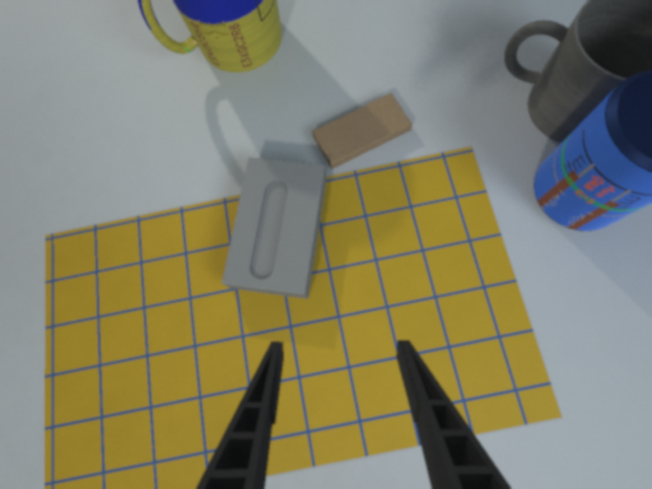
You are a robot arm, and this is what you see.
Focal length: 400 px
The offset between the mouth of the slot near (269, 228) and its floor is 0.4 cm.
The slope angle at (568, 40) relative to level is 89°.
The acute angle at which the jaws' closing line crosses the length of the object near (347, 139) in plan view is 26°.
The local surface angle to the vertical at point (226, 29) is 2°.
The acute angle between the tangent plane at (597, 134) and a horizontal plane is 90°.
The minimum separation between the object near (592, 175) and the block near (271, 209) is 17.8 cm.
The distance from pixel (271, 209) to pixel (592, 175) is 23.3 cm.
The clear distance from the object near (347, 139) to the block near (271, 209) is 0.8 cm.
